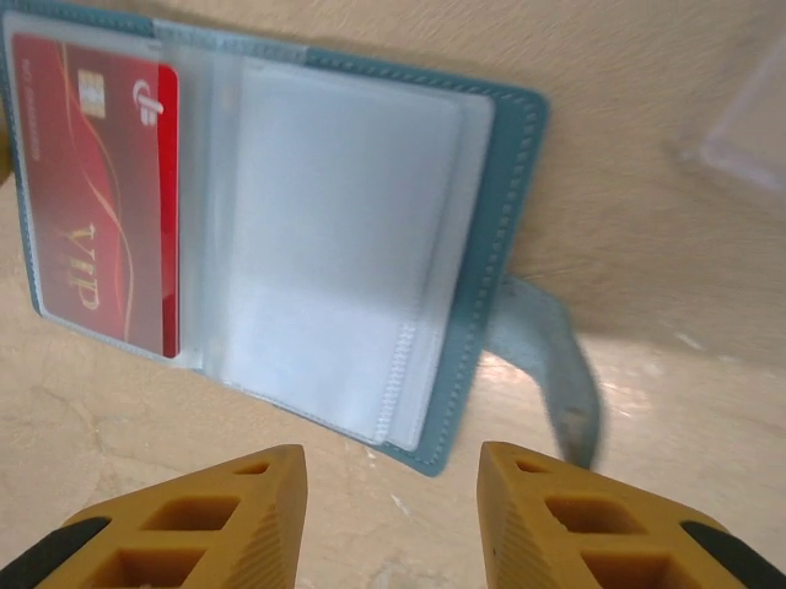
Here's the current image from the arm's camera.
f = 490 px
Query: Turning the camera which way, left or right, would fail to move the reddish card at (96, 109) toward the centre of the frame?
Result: Right
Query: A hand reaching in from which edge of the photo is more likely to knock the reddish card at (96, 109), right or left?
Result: Left
